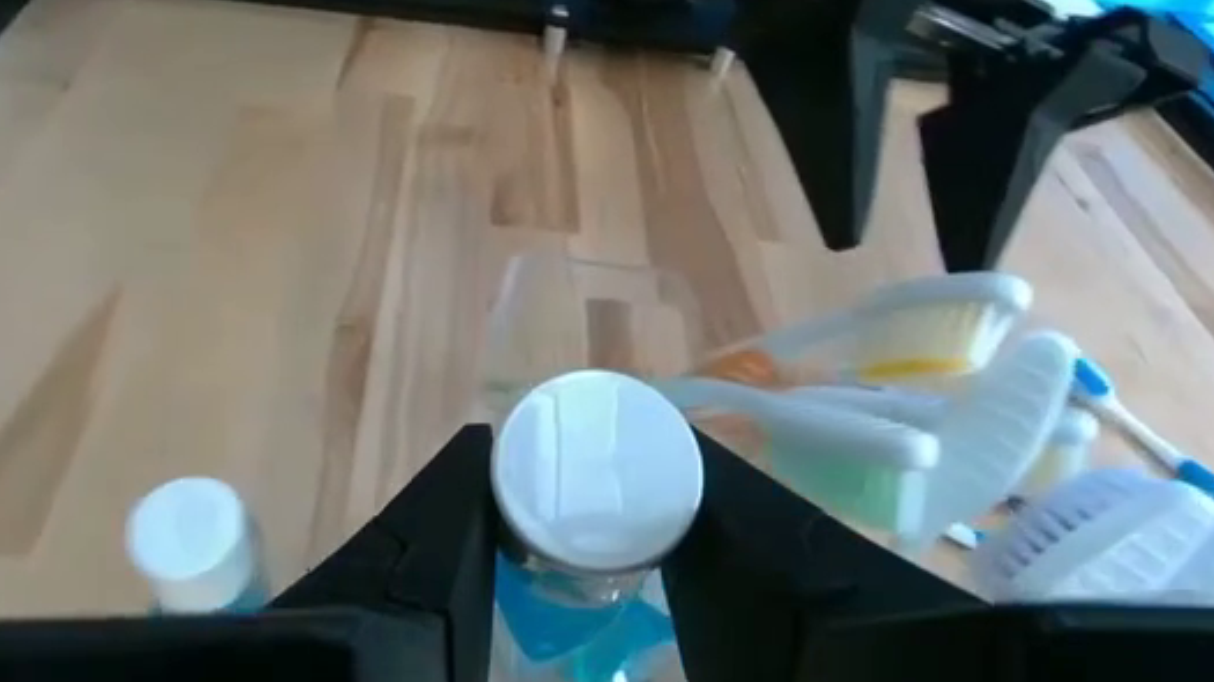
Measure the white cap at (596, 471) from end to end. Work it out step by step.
True size ≈ 2.3 cm
Edge pixels: (493, 471), (701, 471)
Apparent size = 701 - 493 = 208 px
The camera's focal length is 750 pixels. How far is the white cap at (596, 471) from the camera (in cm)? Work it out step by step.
Distance = focal length * true size / apparent size = 750 * 2.3 / 208 = 8.3 cm
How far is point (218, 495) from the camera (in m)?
0.154
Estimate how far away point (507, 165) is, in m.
0.380
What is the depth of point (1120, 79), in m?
0.228
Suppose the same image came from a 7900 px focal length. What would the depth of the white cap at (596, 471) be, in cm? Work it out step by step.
Distance = focal length * true size / apparent size = 7900 * 2.3 / 208 = 87.4 cm
